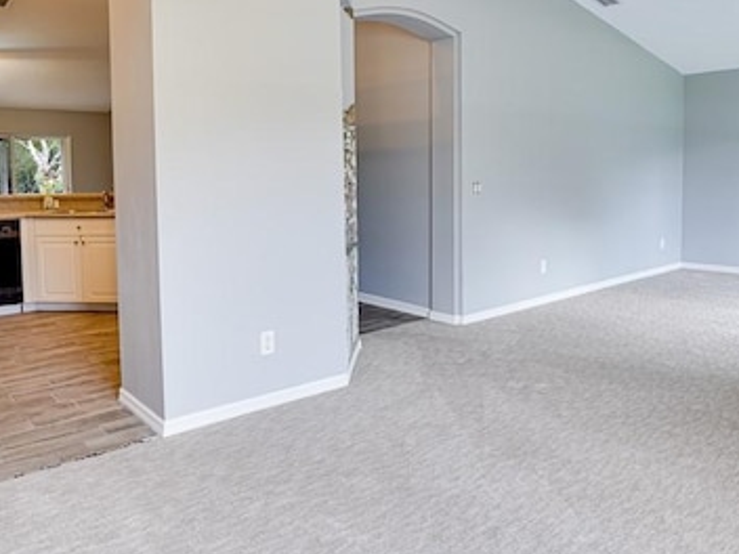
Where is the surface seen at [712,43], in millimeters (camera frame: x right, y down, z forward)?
(3595, -2451, 6711)

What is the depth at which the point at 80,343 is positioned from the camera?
5.05 metres

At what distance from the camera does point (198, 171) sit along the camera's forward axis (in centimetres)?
326

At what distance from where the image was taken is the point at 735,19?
19.7ft

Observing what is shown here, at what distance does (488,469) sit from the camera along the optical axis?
2929mm

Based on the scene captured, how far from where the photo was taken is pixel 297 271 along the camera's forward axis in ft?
12.2

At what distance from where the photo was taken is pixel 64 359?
182 inches

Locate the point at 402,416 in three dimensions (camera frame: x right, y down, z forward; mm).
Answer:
(171, 708, 3543)

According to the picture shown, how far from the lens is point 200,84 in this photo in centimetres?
320

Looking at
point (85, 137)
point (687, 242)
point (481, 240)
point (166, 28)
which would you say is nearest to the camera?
point (166, 28)

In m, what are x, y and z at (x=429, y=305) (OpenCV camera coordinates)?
(0.51, 0.23, 5.72)

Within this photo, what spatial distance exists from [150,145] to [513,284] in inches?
143

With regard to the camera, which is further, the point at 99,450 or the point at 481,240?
the point at 481,240

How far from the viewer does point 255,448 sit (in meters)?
3.18

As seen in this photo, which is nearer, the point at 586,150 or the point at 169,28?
the point at 169,28

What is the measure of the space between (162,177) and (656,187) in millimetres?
6283

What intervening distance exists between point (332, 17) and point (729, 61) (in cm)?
569

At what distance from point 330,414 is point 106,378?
61.1 inches

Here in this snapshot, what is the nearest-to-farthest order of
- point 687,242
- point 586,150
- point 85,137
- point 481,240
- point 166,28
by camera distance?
point 166,28 < point 481,240 < point 586,150 < point 687,242 < point 85,137

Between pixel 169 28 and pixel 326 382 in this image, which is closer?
pixel 169 28

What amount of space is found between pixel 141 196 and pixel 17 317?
3237 mm

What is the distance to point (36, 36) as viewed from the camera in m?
6.50

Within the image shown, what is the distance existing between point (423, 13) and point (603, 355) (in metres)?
2.73
